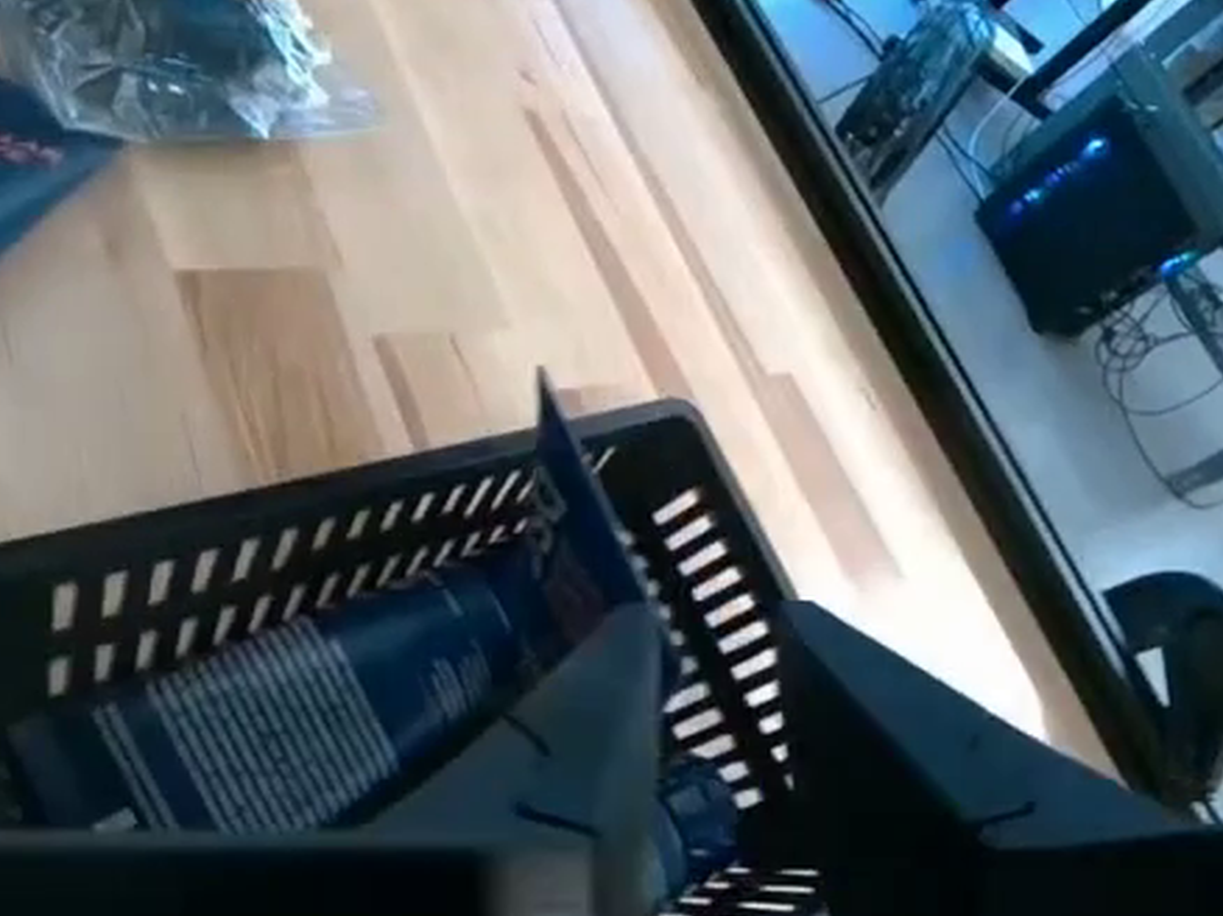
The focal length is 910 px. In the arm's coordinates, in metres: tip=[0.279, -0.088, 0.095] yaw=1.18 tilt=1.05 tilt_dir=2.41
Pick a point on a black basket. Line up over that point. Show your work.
Black basket: pixel (40, 618)
Going straight down, the gripper lands at: (419, 826)
Error right in the picture ~ -0.075 m
Error up in the picture ~ 0.009 m
Picture right, in the arm's axes = (cos(yaw), sin(yaw)) = (cos(1.18), sin(1.18)) = (0.381, 0.925)
Picture up, in the arm's axes = (-sin(yaw), cos(yaw)) = (-0.925, 0.381)
Move = error right * picture right + error up * picture up = -0.075 * (0.381, 0.925) + 0.009 * (-0.925, 0.381) = (-0.037, -0.066) m
Target = tip + move = (0.279, -0.088) + (-0.037, -0.066) = (0.242, -0.154) m
Distance to move = sqrt((-0.037)**2 + (-0.066)**2) = 0.076 m
Lined up to begin with (within 0.02 m)? 0.076 >= 0.02, so no
